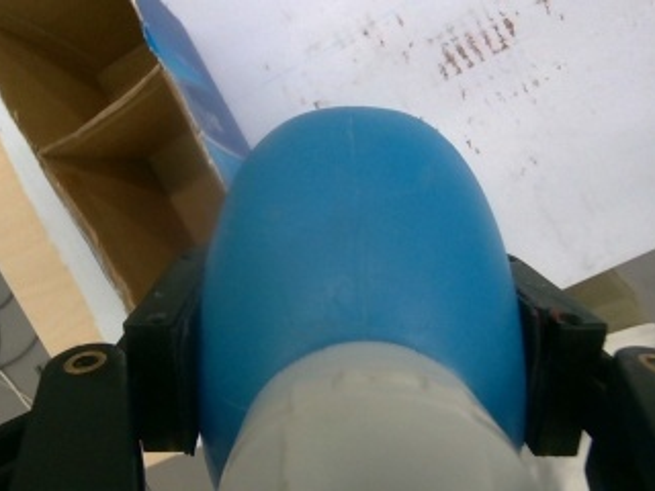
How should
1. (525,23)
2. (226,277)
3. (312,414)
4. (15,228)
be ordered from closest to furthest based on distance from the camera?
1. (312,414)
2. (226,277)
3. (525,23)
4. (15,228)

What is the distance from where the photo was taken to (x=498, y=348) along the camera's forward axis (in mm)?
79

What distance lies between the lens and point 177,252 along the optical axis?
14.78 inches

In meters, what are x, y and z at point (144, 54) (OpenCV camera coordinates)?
(-0.173, -0.180, 0.407)

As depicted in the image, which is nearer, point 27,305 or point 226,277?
point 226,277

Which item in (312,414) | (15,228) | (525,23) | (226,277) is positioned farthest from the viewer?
(15,228)

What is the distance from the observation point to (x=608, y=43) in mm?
393

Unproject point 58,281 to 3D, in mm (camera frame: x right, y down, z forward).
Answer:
(-294, 39, 464)

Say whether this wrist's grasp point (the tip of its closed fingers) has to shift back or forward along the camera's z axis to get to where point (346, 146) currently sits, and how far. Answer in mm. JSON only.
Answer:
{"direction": "back", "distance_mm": 26}

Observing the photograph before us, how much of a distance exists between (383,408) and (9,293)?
1.46m

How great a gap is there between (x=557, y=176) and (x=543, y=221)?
41 mm

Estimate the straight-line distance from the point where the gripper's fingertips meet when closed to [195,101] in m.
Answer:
0.22

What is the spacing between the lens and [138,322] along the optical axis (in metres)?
0.07

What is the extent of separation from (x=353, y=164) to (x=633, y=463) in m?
0.06

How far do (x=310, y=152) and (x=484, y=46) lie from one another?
37.1 cm

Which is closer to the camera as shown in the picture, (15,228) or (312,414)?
(312,414)

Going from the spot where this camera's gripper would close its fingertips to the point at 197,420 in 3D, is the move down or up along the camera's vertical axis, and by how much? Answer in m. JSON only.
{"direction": "down", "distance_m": 0.024}

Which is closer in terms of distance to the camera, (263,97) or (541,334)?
(541,334)

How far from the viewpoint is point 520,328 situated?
85 millimetres

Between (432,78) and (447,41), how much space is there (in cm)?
3.3

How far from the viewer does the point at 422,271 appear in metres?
0.08

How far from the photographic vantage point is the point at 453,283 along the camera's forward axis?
0.08m

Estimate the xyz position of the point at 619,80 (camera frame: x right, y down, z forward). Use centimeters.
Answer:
(25.0, -14.2, 39.7)

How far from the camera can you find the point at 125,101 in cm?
25.5

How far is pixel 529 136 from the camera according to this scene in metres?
0.41

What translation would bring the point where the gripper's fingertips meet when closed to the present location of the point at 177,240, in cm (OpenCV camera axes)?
(-13.7, -1.2, 27.5)

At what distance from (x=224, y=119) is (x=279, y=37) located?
105 mm
